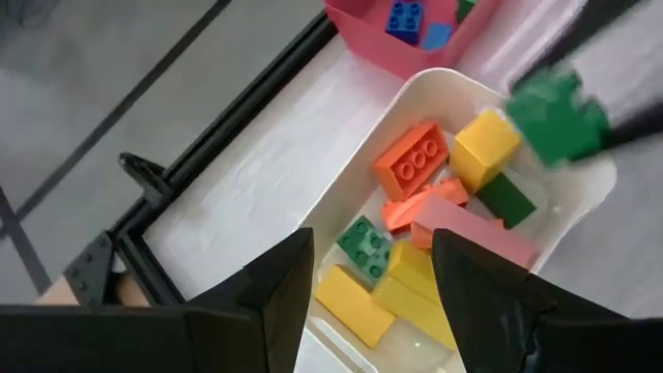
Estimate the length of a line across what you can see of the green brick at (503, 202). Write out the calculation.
Real span ~ 2.6 cm
Opposite edges: (493, 213), (518, 189)
Apparent span = sqrt((518 - 493)**2 + (213 - 189)**2) = 35 px
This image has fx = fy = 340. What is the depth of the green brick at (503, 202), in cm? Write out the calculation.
Depth = focal length * real span / apparent span = 340 * 2.6 / 35 = 25.3 cm
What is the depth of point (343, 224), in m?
0.288
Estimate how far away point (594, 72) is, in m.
0.284
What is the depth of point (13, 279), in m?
1.456
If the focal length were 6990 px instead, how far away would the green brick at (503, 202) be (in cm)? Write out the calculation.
Depth = focal length * real span / apparent span = 6990 * 2.6 / 35 = 519.3 cm
